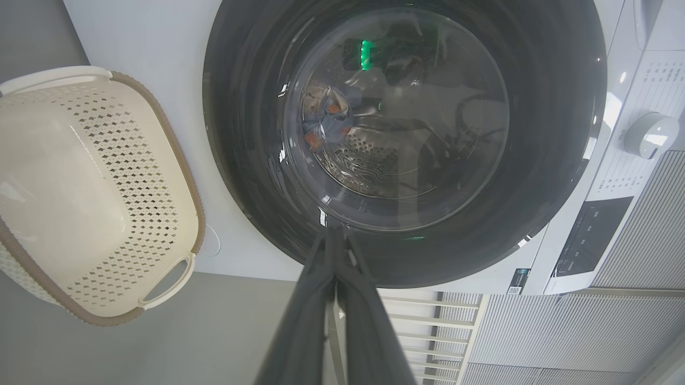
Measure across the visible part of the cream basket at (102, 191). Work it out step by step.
Actual size ≈ 29.9 cm
Edge pixels: (102, 69), (102, 325)
Apparent size = 325 − 69 = 256 px
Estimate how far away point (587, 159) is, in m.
0.285
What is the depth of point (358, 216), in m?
0.409
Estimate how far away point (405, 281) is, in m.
0.401
